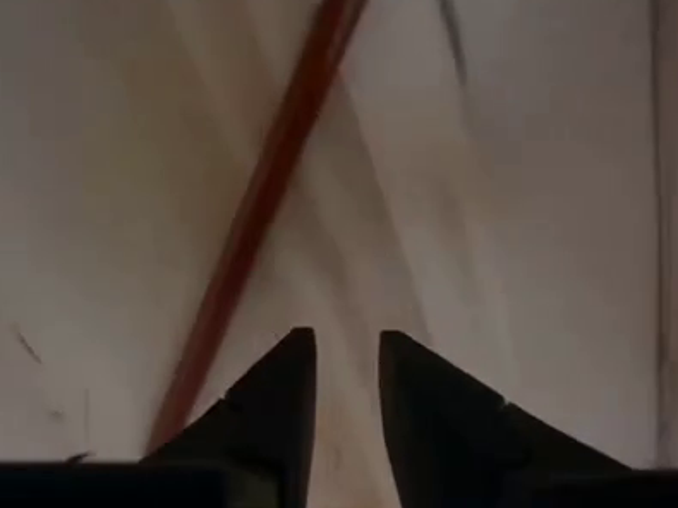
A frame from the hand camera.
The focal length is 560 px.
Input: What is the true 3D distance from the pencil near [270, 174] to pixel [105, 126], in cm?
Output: 3.3 centimetres
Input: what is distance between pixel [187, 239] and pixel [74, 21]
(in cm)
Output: 4.6 centimetres
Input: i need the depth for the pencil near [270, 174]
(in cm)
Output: 11.2 centimetres
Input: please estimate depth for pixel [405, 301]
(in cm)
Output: 12.8 centimetres
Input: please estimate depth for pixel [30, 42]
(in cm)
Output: 9.7 centimetres
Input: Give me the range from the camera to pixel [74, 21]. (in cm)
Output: 9.7 centimetres
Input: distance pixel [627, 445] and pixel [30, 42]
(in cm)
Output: 17.1 centimetres
